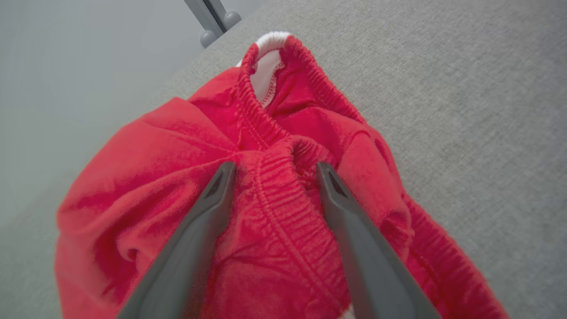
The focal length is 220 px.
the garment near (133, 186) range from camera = 3.6 inches
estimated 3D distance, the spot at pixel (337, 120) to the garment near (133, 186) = 3.9 inches
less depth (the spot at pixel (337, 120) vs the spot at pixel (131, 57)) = the spot at pixel (337, 120)
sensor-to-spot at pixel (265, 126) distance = 4.4 inches
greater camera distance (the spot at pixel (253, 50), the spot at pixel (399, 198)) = the spot at pixel (253, 50)
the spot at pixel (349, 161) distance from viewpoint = 3.7 inches
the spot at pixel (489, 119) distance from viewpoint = 4.3 inches
